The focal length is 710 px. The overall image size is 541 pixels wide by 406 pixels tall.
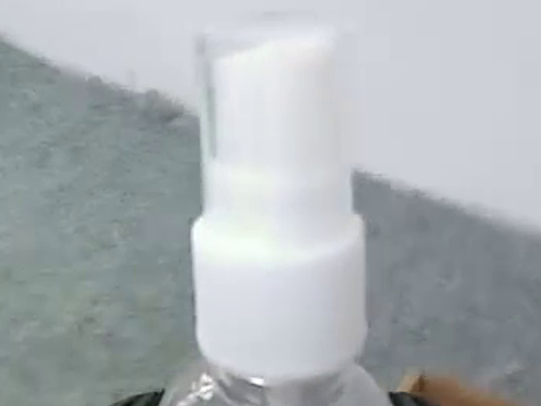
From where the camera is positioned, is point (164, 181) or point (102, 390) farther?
point (164, 181)

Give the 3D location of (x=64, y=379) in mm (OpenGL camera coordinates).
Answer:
(-99, -85, -342)

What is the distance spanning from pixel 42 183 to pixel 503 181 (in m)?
0.292

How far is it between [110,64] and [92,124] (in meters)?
0.113

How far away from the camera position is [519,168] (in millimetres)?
433

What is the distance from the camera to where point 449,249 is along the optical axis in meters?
0.431

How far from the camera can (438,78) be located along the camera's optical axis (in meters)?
0.433

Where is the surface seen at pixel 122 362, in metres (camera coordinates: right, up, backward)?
(-0.072, -0.078, -0.347)

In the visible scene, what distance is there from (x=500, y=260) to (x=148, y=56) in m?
0.316

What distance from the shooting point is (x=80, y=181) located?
463 mm

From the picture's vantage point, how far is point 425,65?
434 millimetres

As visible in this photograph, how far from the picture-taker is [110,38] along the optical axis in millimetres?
585

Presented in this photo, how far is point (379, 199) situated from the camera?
1.553ft

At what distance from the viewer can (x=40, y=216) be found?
1.443ft

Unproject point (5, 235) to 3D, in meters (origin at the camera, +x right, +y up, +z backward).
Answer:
(-0.155, -0.020, -0.428)

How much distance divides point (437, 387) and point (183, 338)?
0.130 metres

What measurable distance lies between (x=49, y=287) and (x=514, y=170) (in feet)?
0.918

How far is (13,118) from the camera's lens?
0.526 meters

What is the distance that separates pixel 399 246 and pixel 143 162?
6.79 inches

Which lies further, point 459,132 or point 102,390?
point 459,132

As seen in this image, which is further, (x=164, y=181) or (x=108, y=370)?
(x=164, y=181)
